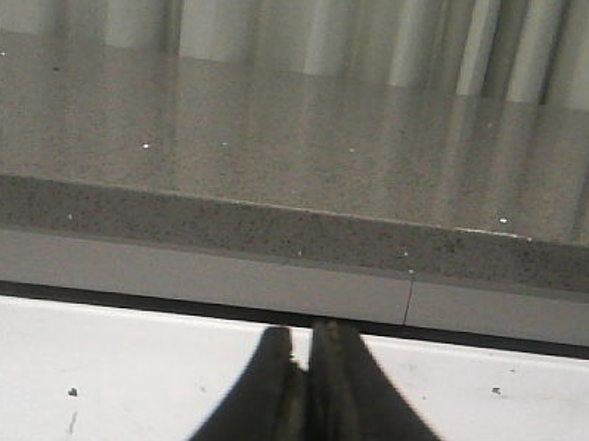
farther object (point (512, 28) | point (408, 238)) ... Point (512, 28)
farther object (point (49, 219) | point (188, 33)) ... Point (188, 33)
farther object (point (263, 232) | point (195, 154)) ... Point (195, 154)
depth to point (307, 413) ... 0.106 m
